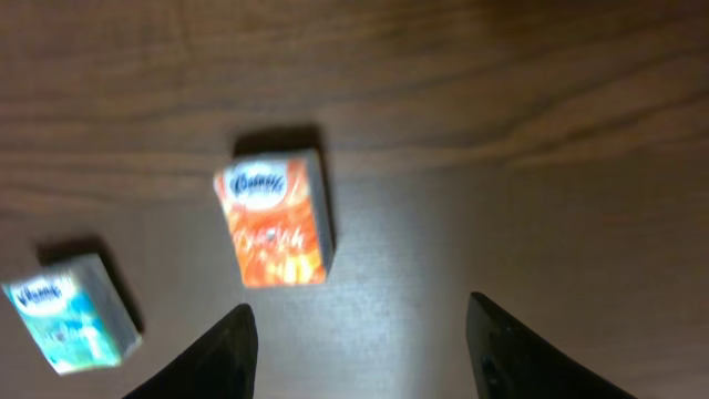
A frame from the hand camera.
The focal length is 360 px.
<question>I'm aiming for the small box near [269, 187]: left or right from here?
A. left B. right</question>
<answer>A.</answer>
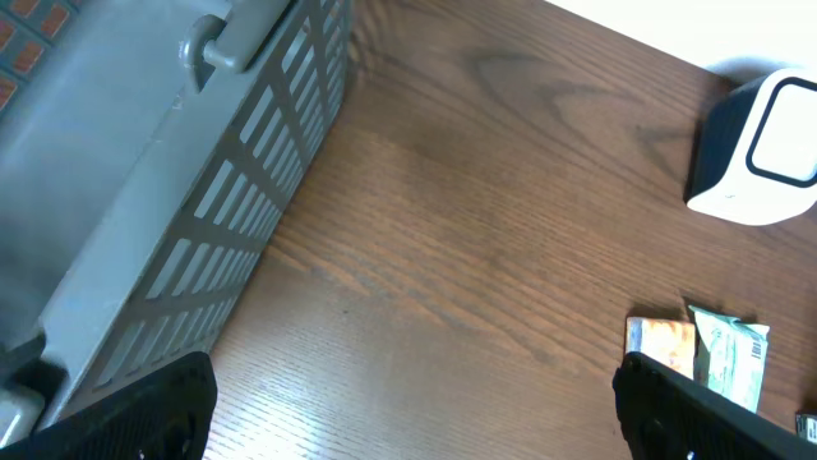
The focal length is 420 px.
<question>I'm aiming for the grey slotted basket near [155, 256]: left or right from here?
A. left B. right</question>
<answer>A.</answer>
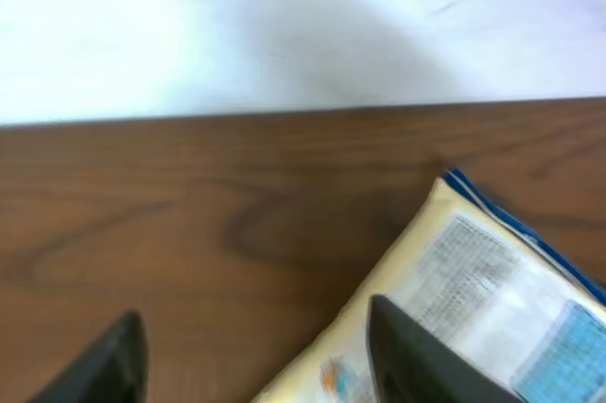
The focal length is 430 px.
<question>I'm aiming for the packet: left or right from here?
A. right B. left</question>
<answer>A.</answer>
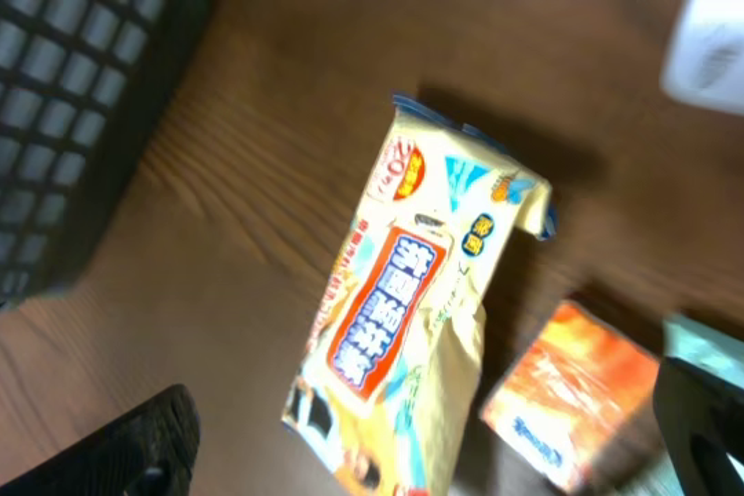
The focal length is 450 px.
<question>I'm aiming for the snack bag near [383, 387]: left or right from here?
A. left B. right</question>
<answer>A.</answer>
